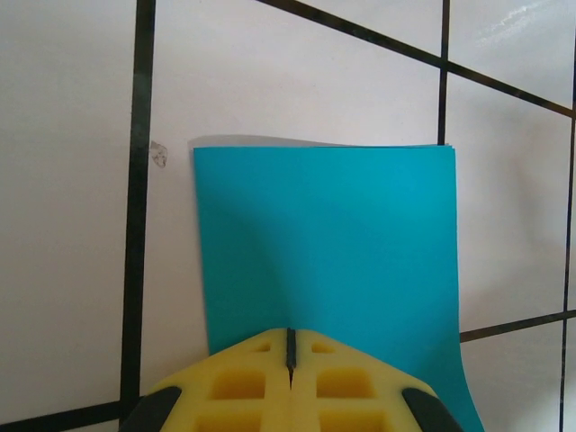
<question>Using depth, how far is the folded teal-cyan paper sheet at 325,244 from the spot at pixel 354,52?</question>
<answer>approx. 2.3in</answer>
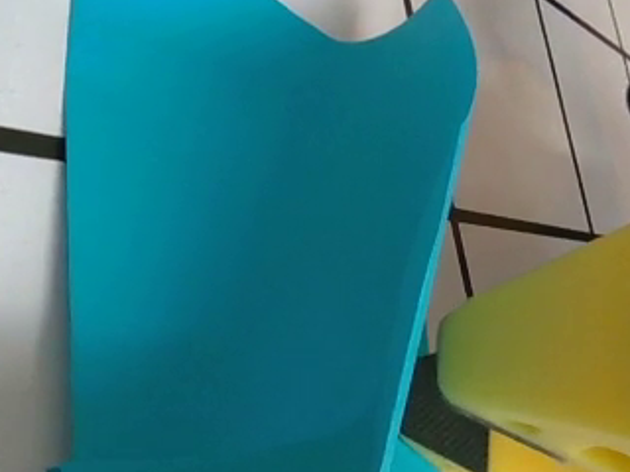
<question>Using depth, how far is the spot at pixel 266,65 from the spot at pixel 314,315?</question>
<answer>approx. 2.1in</answer>
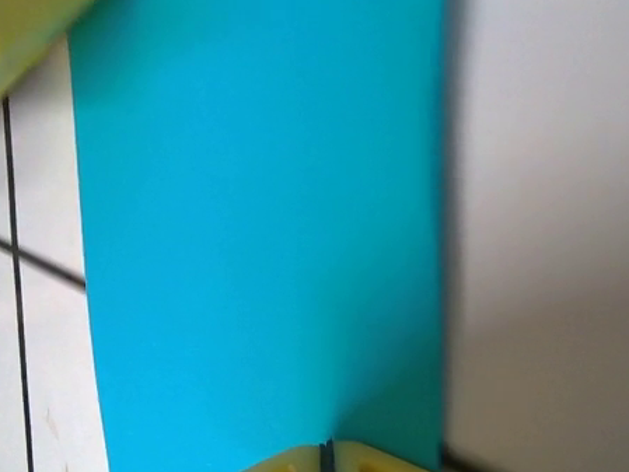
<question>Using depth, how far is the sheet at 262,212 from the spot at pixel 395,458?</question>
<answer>approx. 1.8in</answer>
